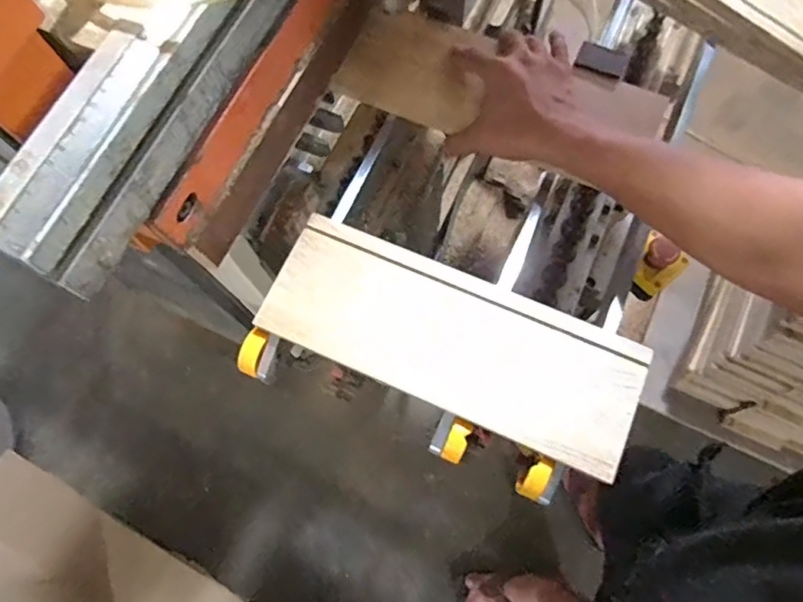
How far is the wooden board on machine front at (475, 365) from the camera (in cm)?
45.7
